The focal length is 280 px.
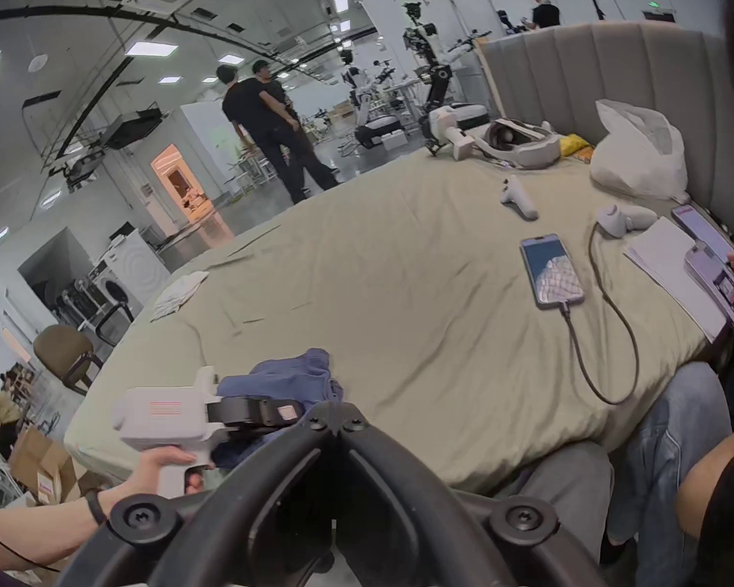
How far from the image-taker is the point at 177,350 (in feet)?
2.063

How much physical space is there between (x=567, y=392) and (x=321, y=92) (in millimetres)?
8025

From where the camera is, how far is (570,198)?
464 mm

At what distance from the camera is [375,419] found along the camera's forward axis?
0.319 m

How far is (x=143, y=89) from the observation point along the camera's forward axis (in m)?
4.333

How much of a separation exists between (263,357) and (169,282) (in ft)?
3.917

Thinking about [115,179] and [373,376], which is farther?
[115,179]

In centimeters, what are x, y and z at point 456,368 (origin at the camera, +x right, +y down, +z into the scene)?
(11.4, 9.4, 33.2)

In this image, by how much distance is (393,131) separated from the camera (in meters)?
3.274

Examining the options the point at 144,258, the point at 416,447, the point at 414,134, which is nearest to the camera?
the point at 416,447

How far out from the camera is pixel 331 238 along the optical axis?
736 mm

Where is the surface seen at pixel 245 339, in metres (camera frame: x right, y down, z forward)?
(-0.254, 0.100, 0.541)

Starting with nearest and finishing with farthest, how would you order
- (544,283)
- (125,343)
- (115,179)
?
(544,283), (125,343), (115,179)

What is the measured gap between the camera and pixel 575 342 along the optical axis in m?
0.280

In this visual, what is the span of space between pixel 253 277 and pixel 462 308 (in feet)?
1.966

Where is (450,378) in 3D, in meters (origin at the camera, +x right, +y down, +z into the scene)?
(0.105, 0.105, 0.323)

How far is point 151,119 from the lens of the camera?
451.5 centimetres

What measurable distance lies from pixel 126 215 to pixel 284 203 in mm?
5936

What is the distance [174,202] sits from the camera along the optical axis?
20.111 feet

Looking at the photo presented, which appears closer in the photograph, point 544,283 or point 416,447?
point 416,447

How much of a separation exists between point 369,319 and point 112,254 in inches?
113.70

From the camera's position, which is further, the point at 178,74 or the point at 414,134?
the point at 178,74

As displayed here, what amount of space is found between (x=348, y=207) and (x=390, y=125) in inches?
132.95
